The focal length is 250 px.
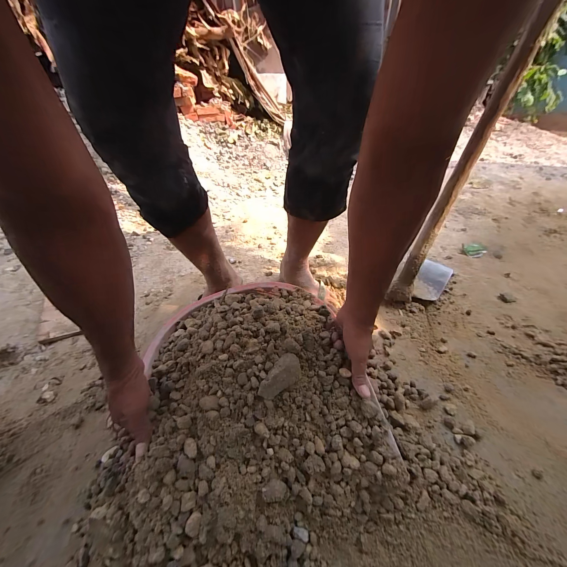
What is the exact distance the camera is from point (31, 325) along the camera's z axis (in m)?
0.654

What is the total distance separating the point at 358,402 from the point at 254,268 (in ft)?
1.763

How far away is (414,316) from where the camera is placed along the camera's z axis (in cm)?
65.7

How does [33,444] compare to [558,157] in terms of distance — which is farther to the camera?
[558,157]

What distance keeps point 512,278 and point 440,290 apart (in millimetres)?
266

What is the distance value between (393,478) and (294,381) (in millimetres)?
188

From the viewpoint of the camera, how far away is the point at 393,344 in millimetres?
587

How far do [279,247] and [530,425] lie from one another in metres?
0.756

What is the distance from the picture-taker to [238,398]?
39.6 centimetres

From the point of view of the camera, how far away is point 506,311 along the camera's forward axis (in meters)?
0.659

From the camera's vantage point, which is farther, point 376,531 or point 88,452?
point 88,452

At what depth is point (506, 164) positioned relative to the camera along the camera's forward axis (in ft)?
5.482

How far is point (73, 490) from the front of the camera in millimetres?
422

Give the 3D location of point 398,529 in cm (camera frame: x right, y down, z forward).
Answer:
(16.5, 35.1, 35.6)

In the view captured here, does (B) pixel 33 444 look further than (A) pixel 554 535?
Yes

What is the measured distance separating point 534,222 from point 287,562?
1.539 m

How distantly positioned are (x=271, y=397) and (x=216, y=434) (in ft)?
0.316

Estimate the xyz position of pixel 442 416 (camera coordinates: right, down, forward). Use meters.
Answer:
(0.294, 0.246, 0.461)

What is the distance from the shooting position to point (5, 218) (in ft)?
0.770

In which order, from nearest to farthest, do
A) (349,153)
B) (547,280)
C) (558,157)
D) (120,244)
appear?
1. (120,244)
2. (349,153)
3. (547,280)
4. (558,157)

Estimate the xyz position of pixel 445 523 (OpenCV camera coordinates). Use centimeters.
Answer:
(23.1, 34.2, 35.5)

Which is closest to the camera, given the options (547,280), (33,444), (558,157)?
(33,444)

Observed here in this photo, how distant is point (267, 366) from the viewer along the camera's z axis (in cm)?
41.7
